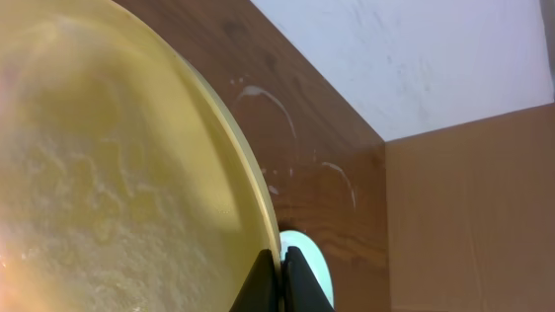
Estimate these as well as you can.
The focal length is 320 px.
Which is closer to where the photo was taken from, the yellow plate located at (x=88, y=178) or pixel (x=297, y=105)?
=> That's the yellow plate located at (x=88, y=178).
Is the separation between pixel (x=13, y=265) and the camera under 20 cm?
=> yes
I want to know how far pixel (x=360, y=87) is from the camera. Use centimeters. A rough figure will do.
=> Roughly 70 cm.
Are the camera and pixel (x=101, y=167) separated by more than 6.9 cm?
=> yes
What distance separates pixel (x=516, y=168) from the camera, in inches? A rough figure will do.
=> 26 in, roughly.
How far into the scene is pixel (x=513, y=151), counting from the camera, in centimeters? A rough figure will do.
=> It's roughly 68 cm from the lens.
